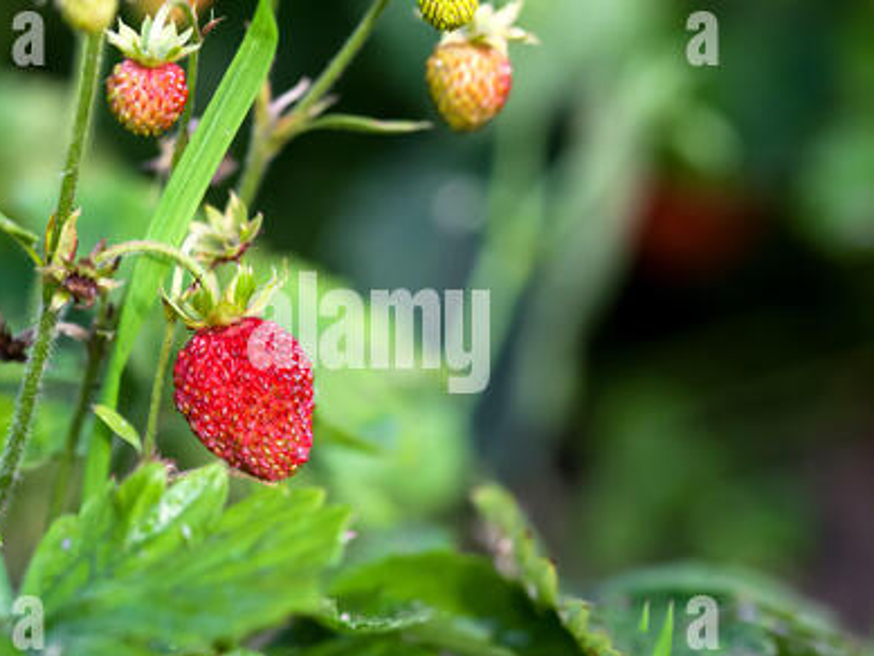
Given 140 millimeters, is the spot at (140, 529) nearer the camera than that? Yes or no?
Answer:
no
At what distance from the camera does the serrated green leaf near (183, 562) appear?
Answer:
Looks like 175 millimeters.
What's the depth to the thin green stalk near (48, 308)?
Answer:
It's roughly 182 millimeters from the lens.
How far does the unripe yellow strawberry near (468, 84) lie from the point of view of this shot?
Answer:
About 208 millimeters from the camera.
Guess how far the small red strawberry near (241, 367) is from the lens.
Answer:
Its depth is about 188 millimeters.
Out of the spot at (46, 580) and the spot at (502, 513), which is closer in?
Answer:
Should be the spot at (46, 580).
Give me the depth of the spot at (275, 533).
Answer:
Looks like 176 millimeters.
Estimate the true distance between the unripe yellow strawberry near (468, 84) and the thin green stalk near (48, 308).
Answer:
55 millimeters
